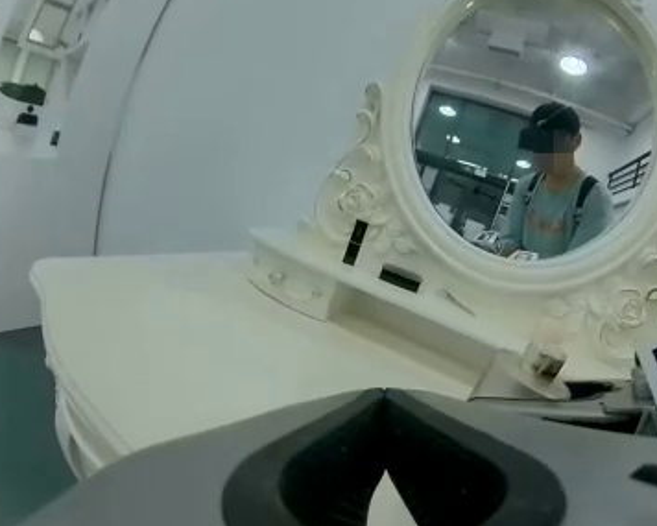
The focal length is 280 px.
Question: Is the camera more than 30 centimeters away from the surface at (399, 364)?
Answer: Yes.

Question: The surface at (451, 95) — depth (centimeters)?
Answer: 44.1 centimeters.

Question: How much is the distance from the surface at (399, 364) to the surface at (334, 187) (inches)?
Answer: 13.1 inches.

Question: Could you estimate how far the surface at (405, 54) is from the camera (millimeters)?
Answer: 435 millimeters.

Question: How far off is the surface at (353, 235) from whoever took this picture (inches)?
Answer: 17.3 inches.

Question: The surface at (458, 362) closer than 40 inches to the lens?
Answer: Yes.

